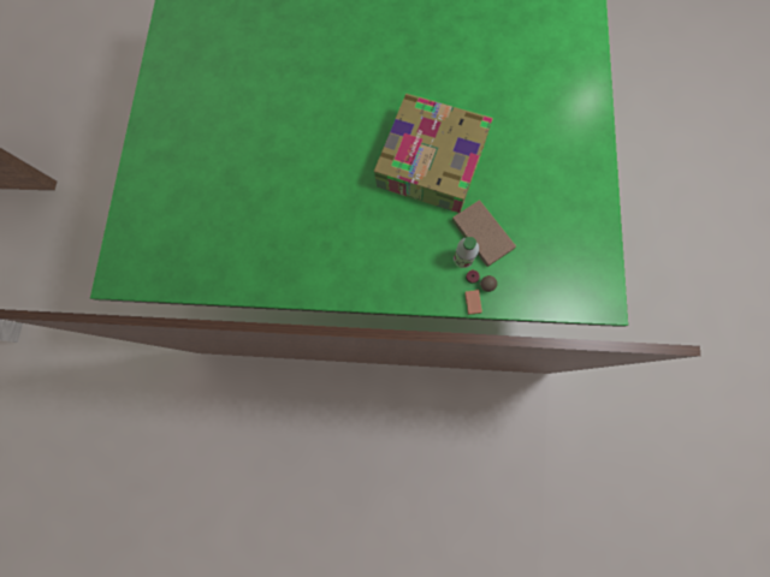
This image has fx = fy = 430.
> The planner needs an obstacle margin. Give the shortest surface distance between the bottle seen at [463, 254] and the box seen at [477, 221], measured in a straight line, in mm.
~11 millimetres
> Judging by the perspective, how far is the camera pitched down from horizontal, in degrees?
~76 degrees
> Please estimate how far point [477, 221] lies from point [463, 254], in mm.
~141 millimetres
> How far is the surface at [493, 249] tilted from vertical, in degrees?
~90 degrees
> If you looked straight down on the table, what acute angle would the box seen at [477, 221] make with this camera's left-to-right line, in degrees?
~56 degrees
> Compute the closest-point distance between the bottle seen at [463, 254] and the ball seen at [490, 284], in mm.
~47 millimetres
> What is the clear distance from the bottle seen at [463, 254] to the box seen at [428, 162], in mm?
~103 millimetres
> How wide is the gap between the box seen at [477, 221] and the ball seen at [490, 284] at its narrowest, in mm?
~28 millimetres
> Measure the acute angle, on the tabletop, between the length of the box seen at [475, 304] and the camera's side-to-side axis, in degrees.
~84 degrees
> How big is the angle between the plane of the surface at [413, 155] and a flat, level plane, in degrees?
~0 degrees
